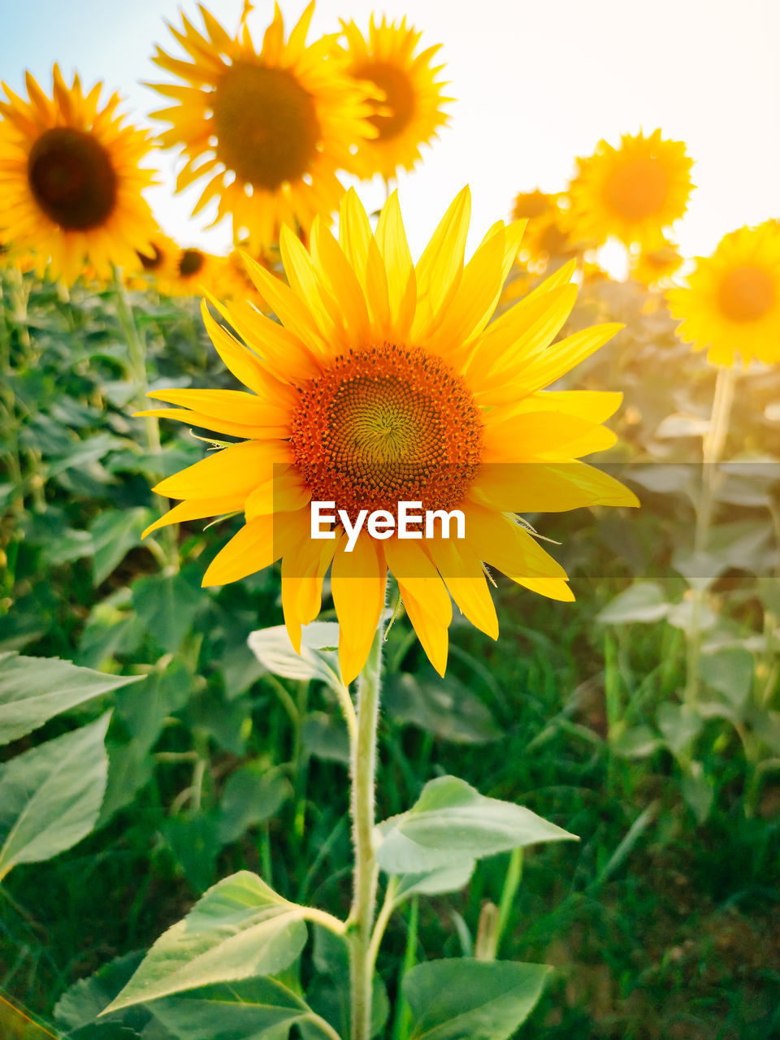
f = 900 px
1. Width of the yellow petal at x=546, y=487 please. Use a full sentence.
The physical width of the yellow petal at x=546, y=487 comes out to 19 millimetres.
2. Width of the sunflower center disc at x=386, y=433 please. Use a full sentence.
The physical width of the sunflower center disc at x=386, y=433 comes out to 80 millimetres.
3. Width of the sunflower at x=394, y=426 please. Use a full sentence.
The physical width of the sunflower at x=394, y=426 comes out to 192 millimetres.
4. Give the true size of the yellow petal at x=546, y=487 along its longest axis. Use a full sentence.
The real-world length of the yellow petal at x=546, y=487 comes to approximately 67 millimetres.
5. How far does the sunflower center disc at x=386, y=433 sit from the green leaf at x=221, y=942? Use a full sentence.
The segment joining the green leaf at x=221, y=942 and the sunflower center disc at x=386, y=433 has a length of 223 millimetres.
